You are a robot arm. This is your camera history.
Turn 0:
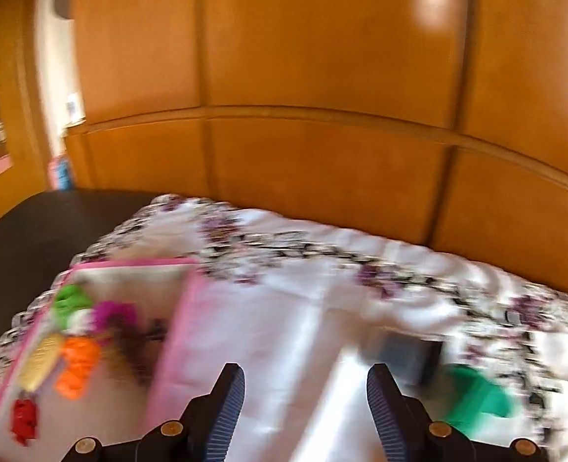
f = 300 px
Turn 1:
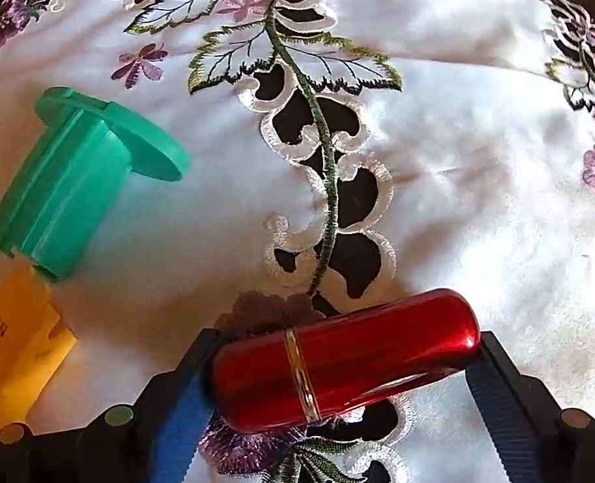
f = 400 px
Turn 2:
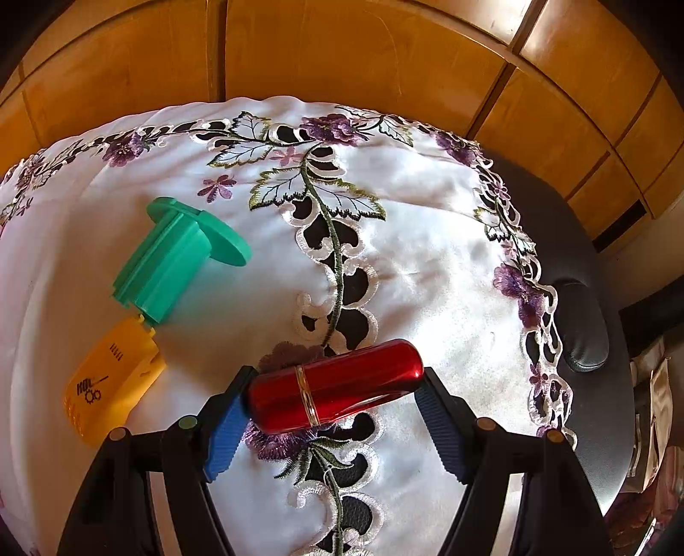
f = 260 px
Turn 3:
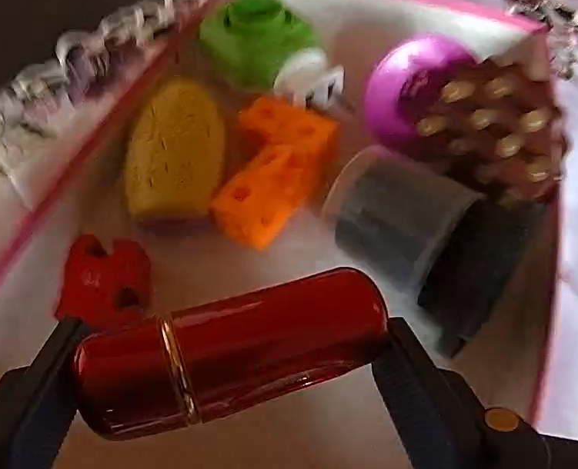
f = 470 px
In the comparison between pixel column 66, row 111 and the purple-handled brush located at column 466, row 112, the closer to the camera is the purple-handled brush located at column 466, row 112.
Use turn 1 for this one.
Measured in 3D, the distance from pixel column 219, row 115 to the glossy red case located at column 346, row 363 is 0.107 m.
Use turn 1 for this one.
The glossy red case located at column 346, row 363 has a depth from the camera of 0.094 m.
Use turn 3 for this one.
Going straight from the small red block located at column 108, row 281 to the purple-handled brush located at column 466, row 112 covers 0.144 m.
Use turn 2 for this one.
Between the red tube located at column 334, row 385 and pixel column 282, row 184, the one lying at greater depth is pixel column 282, row 184.
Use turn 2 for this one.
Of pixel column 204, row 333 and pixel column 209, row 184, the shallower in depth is pixel column 204, row 333.
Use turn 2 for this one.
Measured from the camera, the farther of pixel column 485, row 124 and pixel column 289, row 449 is pixel column 485, row 124.
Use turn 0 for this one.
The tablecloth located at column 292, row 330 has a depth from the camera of 0.272 m.
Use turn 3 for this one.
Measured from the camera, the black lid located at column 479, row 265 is 0.125 m away.
